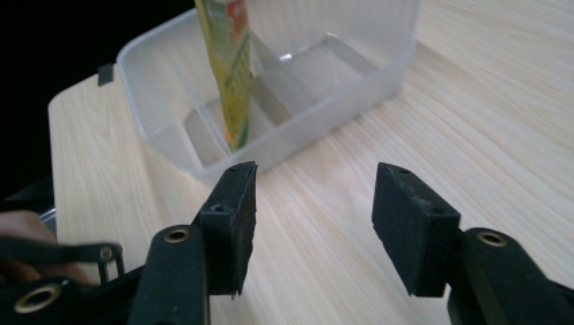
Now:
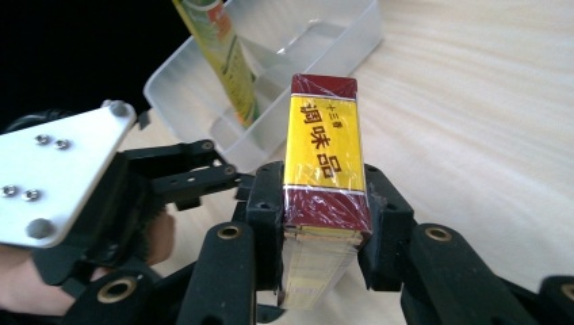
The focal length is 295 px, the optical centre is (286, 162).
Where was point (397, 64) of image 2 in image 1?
[409, 122]
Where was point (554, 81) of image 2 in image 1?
[558, 207]
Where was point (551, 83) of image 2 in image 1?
[555, 207]
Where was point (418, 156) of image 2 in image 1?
hidden
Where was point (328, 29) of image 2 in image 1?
[344, 49]
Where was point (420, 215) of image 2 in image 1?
[397, 310]
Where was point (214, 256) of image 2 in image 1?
on the gripper
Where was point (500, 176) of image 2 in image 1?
hidden
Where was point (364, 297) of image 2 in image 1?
out of view
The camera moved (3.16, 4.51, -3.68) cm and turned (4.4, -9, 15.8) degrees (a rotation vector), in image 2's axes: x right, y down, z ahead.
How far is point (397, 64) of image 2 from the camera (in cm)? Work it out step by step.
Same point in image 1: (409, 122)
Lens distortion: small
With the camera's turn undone = (409, 122) rotated by (-4.4, 9, -15.8) degrees = (451, 102)
Parallax in x = 451 - 397 = 54 px
Pixels from centre = 451 - 286 = 165 px
Depth = (focal length × move right - pixels from centre × move ahead) / parallax = (295 × 3.16 - 165 × (-3.68)) / 54 = (932.2 - (-607.2)) / 54 = 1539.4 / 54 = 28.5 cm
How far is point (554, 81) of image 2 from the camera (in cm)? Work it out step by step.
Same point in image 1: (558, 207)
Lens distortion: small
With the camera's turn undone = (558, 207) rotated by (-4.4, 9, -15.8) degrees = (667, 143)
Parallax in x = 667 - 554 = 113 px
Pixels from centre = 667 - 286 = 381 px
Depth = (focal length × move right - pixels from centre × move ahead) / parallax = (295 × 3.16 - 381 × (-3.68)) / 113 = (932.2 - (-1402.08)) / 113 = 2334.28 / 113 = 20.7 cm
